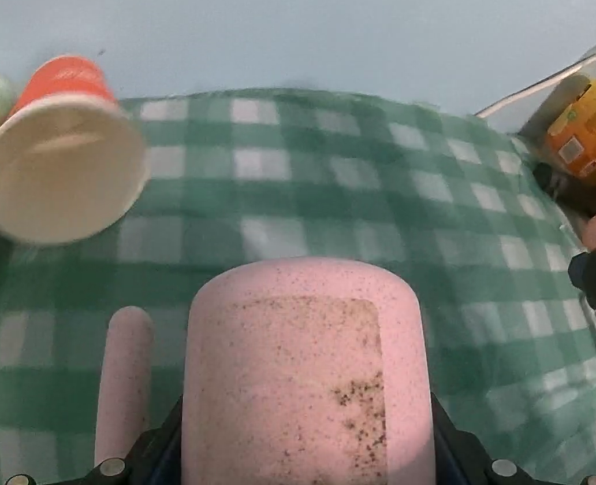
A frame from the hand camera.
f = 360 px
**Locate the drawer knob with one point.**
Not found.

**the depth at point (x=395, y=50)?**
277 millimeters.

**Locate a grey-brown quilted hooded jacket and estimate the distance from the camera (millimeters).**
Not in this picture.

